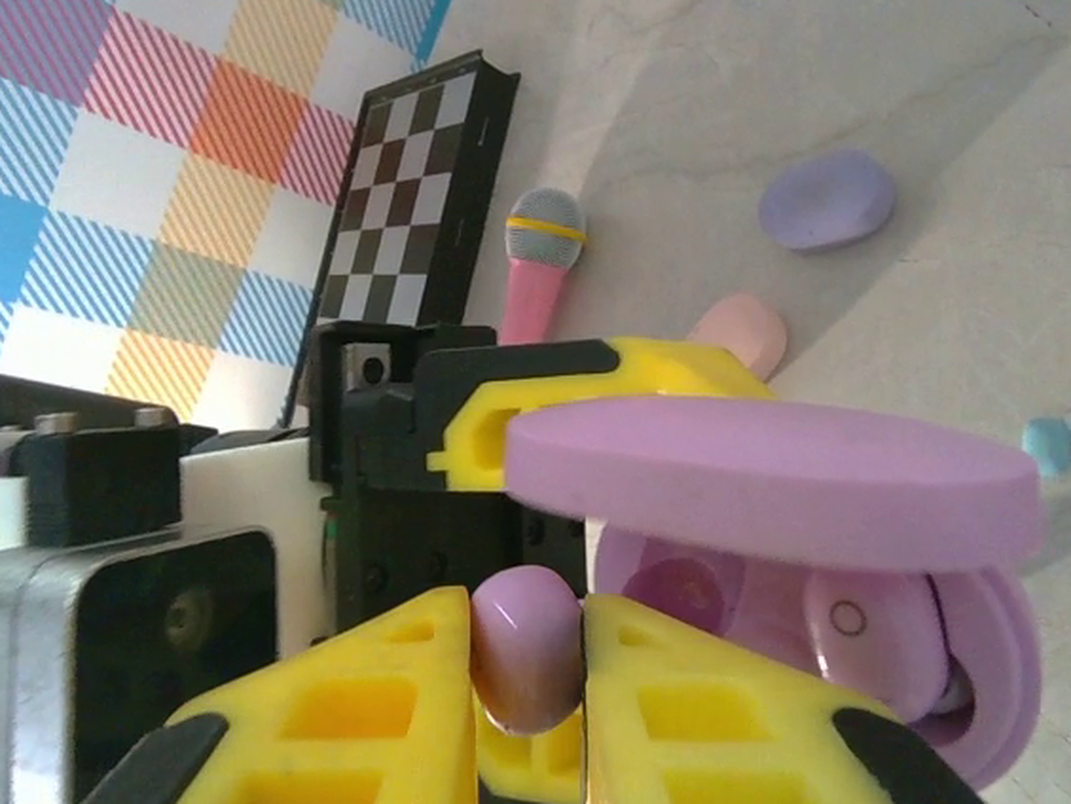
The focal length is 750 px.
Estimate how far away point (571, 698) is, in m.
0.085
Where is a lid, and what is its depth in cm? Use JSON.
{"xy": [814, 484], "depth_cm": 6.4}
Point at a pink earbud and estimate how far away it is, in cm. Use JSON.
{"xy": [872, 624], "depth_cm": 8.7}
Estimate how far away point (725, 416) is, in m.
0.083
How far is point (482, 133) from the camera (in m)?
0.566
